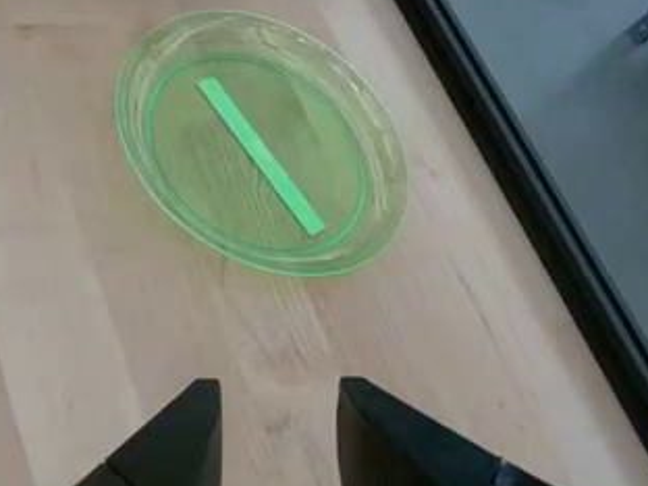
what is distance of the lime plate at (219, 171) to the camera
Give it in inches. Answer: It's roughly 12.8 inches from the lens.
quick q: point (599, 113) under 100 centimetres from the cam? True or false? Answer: false
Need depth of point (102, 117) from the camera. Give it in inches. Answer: The camera is 12.1 inches from point (102, 117).
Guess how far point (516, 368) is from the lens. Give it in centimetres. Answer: It's about 35.7 centimetres away.
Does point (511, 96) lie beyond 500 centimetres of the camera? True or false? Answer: false
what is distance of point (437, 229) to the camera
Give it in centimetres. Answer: Somewhere near 37.8 centimetres.
